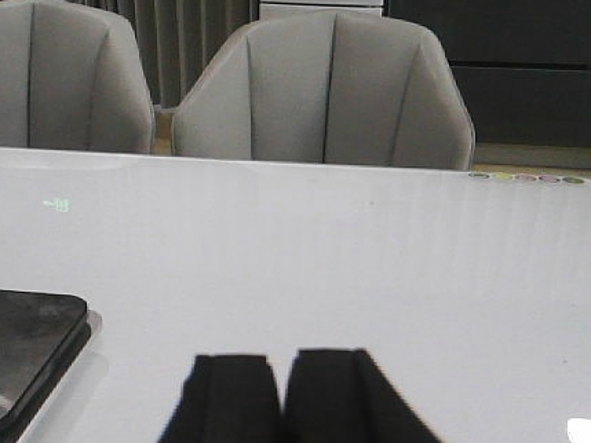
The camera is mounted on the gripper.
1. The spot at <361, 182>: more than 0.4 m from the lens or not?
(A) No (B) Yes
(B) Yes
2. Estimate the camera's range to the spot at <229, 196>.
(A) 0.766 m (B) 1.653 m (C) 0.355 m (D) 0.165 m
(A) 0.766 m
3. I'd like the distance from the camera to the spot at <368, 136>.
(A) 1.889 m (B) 1.142 m (C) 3.125 m
(B) 1.142 m
4. how far away is the spot at <287, 434> from the camera in this shot
(A) 0.676 m (B) 0.356 m (C) 0.188 m (D) 0.099 m
(D) 0.099 m
5. Compare the depth of the spot at <232, 322> and the spot at <61, 209>. Which is farther?
(A) the spot at <232, 322> (B) the spot at <61, 209>
(B) the spot at <61, 209>
6. How far into the scene is the spot at <480, 183>, counting from the camera?
(A) 1.174 m (B) 0.828 m
(B) 0.828 m
7. Measure the straight-line distance from the spot at <361, 182> to the spot at <480, 183>.
(A) 0.038 m (B) 0.142 m (C) 0.073 m
(B) 0.142 m
